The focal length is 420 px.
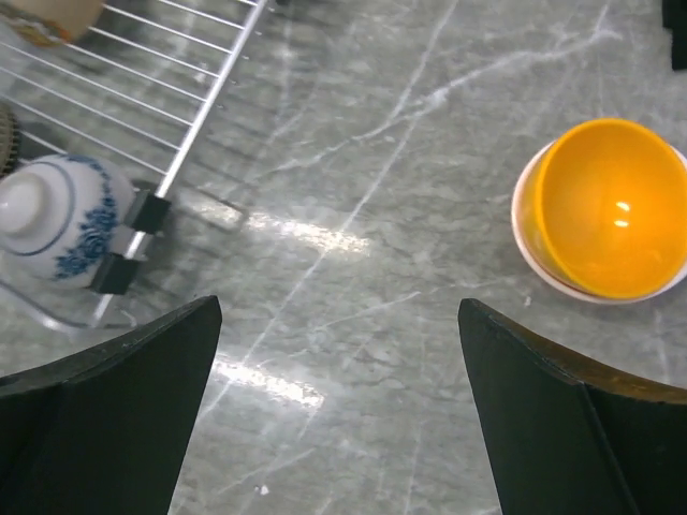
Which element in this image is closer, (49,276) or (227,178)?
(49,276)

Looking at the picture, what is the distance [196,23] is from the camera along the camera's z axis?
0.42 m

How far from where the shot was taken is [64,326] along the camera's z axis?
0.993ft

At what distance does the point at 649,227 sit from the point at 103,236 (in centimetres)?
39.5

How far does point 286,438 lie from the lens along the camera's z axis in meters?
0.35

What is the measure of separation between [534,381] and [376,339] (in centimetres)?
26.1

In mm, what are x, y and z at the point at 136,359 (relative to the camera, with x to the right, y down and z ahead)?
(-48, 24, 94)

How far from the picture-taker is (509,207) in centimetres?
33.7

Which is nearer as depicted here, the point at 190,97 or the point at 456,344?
the point at 456,344

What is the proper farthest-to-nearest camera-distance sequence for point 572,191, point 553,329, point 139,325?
point 139,325 → point 553,329 → point 572,191

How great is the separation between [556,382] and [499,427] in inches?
1.44

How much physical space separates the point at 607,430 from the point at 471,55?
36.4 centimetres

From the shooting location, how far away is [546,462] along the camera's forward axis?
82 millimetres

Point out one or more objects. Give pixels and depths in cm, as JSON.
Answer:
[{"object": "yellow-orange bowl", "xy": [612, 209], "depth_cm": 28.9}]

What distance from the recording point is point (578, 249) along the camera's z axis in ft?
0.92

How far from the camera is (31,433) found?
6.4cm

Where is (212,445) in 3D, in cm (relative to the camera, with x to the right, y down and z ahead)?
(-12.1, 16.5, 36.2)

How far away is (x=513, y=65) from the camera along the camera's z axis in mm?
352
